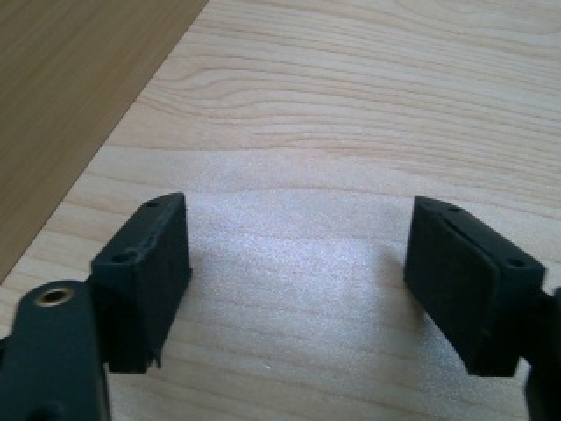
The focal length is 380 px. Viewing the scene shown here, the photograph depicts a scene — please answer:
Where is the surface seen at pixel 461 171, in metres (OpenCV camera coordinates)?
(0.059, -0.013, 0.126)

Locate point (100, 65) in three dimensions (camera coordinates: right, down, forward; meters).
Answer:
(-0.055, -0.044, 0.114)

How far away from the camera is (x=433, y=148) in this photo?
0.427 feet

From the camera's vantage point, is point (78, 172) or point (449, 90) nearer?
point (78, 172)

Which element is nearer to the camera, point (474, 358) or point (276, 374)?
point (474, 358)

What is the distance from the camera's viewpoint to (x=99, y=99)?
0.385 feet

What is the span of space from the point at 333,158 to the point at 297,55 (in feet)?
0.169

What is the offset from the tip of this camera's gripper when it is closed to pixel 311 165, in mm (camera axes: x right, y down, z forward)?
(5, -21, 12)

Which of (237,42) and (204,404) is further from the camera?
(237,42)

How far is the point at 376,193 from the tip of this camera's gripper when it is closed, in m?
0.029

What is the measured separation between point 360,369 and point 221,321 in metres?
0.037

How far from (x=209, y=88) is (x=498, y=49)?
0.118m

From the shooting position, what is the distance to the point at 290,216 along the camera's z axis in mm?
115

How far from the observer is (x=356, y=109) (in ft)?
0.451

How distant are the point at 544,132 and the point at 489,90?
2.4 cm

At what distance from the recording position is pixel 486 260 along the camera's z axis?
6.7 cm

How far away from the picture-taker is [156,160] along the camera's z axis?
123 millimetres

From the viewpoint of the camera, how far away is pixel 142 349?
6.5 centimetres

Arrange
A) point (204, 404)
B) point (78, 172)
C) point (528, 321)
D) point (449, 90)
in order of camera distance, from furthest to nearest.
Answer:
1. point (449, 90)
2. point (78, 172)
3. point (204, 404)
4. point (528, 321)

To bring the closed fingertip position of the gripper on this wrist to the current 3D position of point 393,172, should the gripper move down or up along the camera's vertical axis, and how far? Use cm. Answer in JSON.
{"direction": "up", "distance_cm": 1.9}

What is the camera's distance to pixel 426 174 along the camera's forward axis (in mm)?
125

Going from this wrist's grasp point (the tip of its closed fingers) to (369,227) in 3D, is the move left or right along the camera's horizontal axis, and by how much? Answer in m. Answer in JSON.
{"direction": "right", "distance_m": 0.021}

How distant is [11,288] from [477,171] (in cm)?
14.4

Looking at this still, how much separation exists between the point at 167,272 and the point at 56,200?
0.197ft

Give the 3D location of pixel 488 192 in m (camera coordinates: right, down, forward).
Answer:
(0.065, -0.006, 0.122)

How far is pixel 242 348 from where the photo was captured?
96 millimetres

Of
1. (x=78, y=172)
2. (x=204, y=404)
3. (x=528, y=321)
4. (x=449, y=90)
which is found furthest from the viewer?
(x=449, y=90)
